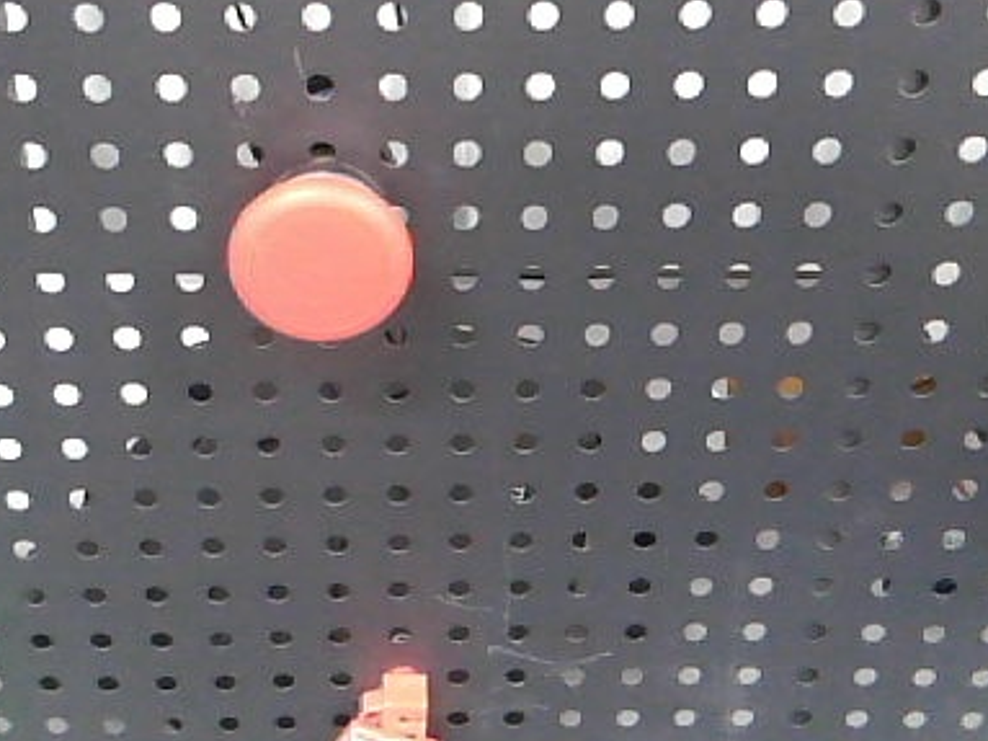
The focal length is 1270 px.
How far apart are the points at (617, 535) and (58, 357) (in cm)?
14.8
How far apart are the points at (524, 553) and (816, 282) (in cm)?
10.3
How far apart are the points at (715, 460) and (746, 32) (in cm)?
11.2
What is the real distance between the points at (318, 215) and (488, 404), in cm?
7.7
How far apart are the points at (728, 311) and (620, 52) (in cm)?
7.0
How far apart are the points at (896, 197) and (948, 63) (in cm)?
3.2
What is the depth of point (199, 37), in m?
0.266
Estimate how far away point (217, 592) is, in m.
0.333
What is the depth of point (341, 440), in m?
0.312
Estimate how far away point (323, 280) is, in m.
0.266
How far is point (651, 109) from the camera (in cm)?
27.3
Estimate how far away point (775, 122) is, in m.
0.275
